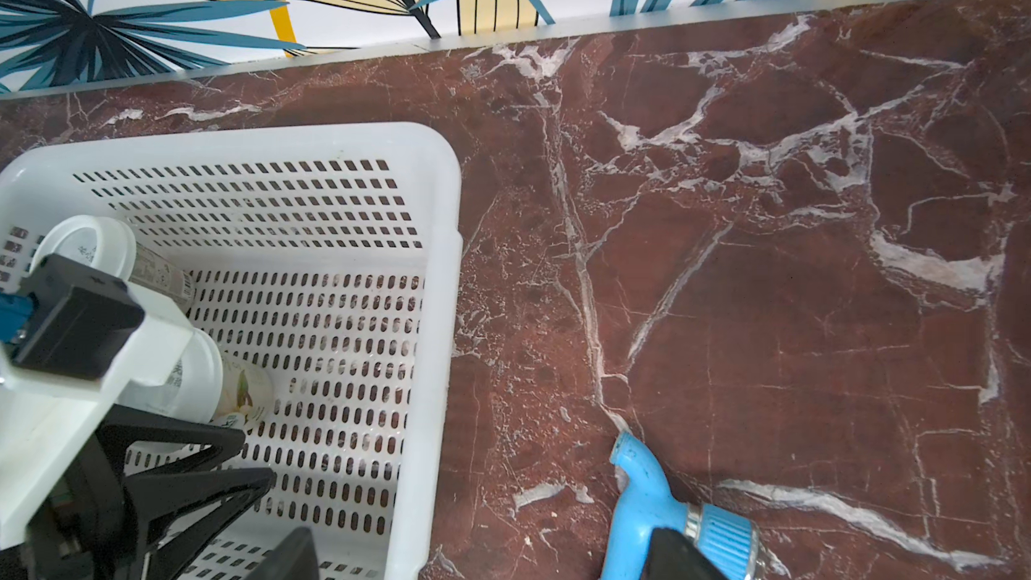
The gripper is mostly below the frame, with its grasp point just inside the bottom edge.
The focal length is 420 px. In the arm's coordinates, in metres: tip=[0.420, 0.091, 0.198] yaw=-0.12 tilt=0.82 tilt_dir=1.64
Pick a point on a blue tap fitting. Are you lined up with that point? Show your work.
Blue tap fitting: at (722, 533)
Where the gripper would land if lowered straight down: (538, 501)
Error right in the image ≈ 0.094 m
Error up in the image ≈ -0.011 m
Image right, in the arm's axes = (cos(yaw), sin(yaw)) = (cos(-0.12), sin(-0.12)) = (0.993, -0.120)
Image up, in the arm's axes = (-sin(yaw), cos(yaw)) = (0.120, 0.993)
Move = error right × image right + error up × image up = 0.094 × (0.993, -0.120) + (-0.011) × (0.120, 0.993) = (0.092, -0.022) m
New position = tip + move = (0.420, 0.091) + (0.092, -0.022) = (0.512, 0.069) m
Distance to move = √(0.092² + (-0.022)²) = 0.095 m
Lined up (within 0.02 m)? 0.095 ≥ 0.02, so no
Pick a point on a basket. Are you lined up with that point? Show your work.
Basket: at (306, 219)
Where the gripper would land if lowered straight down: (538, 501)
Error right in the image ≈ -0.156 m
Error up in the image ≈ 0.175 m
Image right, in the arm's axes = (cos(yaw), sin(yaw)) = (cos(-0.12), sin(-0.12)) = (0.993, -0.120)
Image up, in the arm's axes = (-sin(yaw), cos(yaw)) = (0.120, 0.993)
Move = error right × image right + error up × image up = -0.156 × (0.993, -0.120) + 0.175 × (0.120, 0.993) = (-0.134, 0.192) m
New position = tip + move = (0.420, 0.091) + (-0.134, 0.192) = (0.286, 0.283) m
Distance to move = √((-0.134)² + 0.192²) = 0.234 m
Lined up (within 0.02 m)? 0.234 ≥ 0.02, so no
